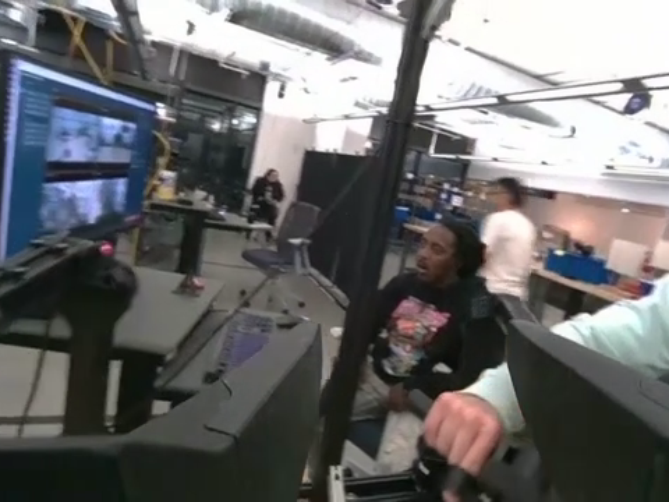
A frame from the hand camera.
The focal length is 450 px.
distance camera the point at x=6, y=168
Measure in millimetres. About 891mm from the camera.
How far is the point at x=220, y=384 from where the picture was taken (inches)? Close to 3.0in.
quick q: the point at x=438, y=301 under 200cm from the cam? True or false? True.
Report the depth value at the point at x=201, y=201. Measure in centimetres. Close to 372.2cm.
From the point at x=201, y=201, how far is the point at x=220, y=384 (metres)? Just about 3.816m.
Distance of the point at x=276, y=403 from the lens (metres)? The point at x=276, y=403 sits about 0.073m away.
